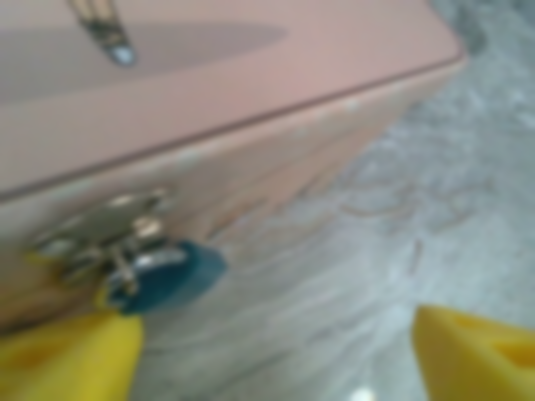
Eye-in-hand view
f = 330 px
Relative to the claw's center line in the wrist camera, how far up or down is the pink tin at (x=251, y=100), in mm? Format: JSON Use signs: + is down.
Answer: {"down_mm": -63}
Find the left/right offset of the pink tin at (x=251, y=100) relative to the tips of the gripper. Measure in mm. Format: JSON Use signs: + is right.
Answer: {"right_mm": -5}
